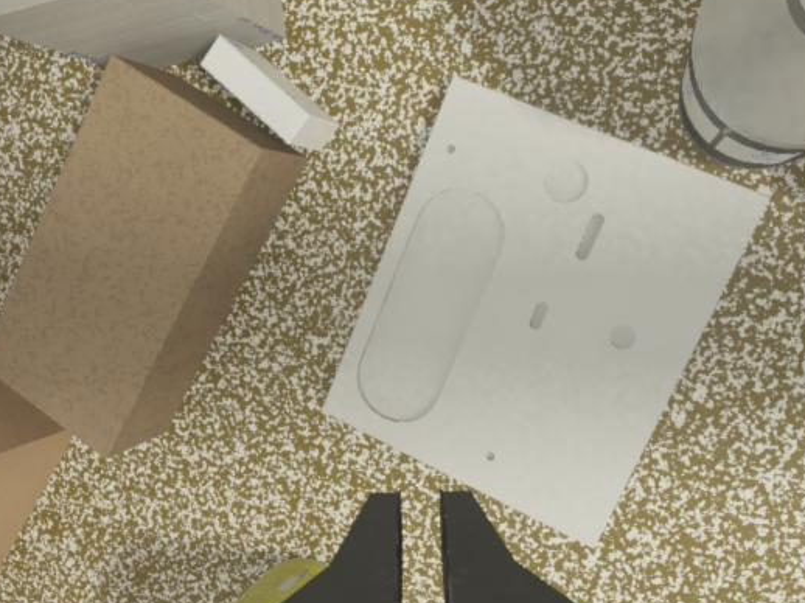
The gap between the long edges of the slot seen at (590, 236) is 0.6 cm.
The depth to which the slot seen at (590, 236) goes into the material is 0.6 cm.
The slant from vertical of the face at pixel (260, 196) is 0 deg.
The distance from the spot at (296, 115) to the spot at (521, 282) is 13.1 cm.
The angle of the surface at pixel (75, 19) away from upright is 0 deg.
